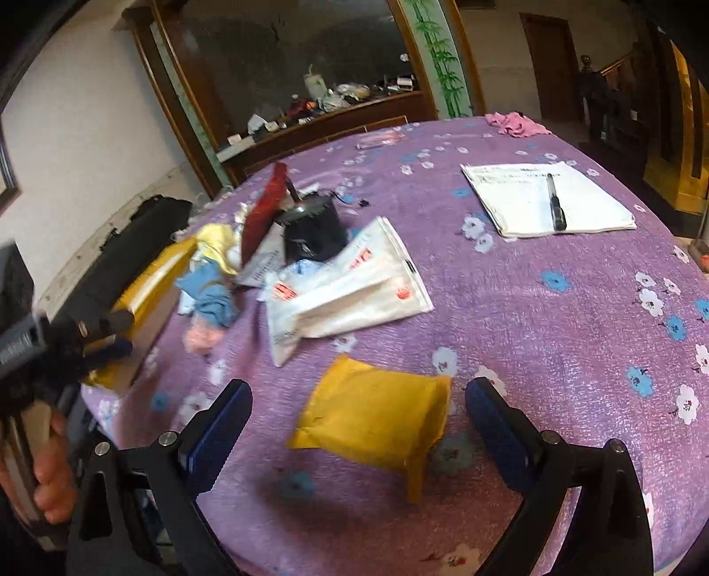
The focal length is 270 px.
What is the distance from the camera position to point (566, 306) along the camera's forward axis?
135mm

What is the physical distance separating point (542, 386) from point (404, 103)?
159.2cm

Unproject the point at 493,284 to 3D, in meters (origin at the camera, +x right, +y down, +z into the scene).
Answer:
(0.092, -0.014, 0.170)

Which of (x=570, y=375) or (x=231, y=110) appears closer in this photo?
(x=570, y=375)

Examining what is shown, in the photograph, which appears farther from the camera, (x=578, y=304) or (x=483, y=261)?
(x=483, y=261)

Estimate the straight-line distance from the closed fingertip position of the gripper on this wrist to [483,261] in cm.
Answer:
13.0

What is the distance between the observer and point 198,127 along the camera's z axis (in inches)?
51.51

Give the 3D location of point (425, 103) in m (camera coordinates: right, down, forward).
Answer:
(0.375, -1.133, 1.199)

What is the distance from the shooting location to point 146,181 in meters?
1.331

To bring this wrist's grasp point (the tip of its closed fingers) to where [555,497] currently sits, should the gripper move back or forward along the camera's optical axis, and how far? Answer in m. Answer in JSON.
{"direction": "back", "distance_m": 0.091}

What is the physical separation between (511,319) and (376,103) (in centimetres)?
153.0

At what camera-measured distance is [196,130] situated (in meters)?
1.323

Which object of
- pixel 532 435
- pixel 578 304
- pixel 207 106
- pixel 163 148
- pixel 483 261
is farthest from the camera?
pixel 163 148

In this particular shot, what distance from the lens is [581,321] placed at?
0.123 metres

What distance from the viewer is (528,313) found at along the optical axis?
5.65 inches

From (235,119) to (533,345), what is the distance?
1.983m

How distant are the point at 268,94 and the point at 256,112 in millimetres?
146

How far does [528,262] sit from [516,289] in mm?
32

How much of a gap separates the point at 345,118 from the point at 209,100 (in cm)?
99.0

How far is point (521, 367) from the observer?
123 mm

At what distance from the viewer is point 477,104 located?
1.312 metres

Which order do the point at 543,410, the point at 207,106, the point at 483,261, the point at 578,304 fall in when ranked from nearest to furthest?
the point at 543,410 → the point at 578,304 → the point at 483,261 → the point at 207,106

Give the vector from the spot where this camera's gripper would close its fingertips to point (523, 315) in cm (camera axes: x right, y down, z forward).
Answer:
(9.9, -3.0, 1.5)

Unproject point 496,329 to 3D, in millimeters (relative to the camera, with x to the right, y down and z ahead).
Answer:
(80, 15, 145)

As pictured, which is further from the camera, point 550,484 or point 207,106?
point 207,106

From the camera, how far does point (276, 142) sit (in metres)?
1.364

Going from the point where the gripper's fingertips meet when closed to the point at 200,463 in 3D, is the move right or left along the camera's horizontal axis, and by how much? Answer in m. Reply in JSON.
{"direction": "left", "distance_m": 0.047}
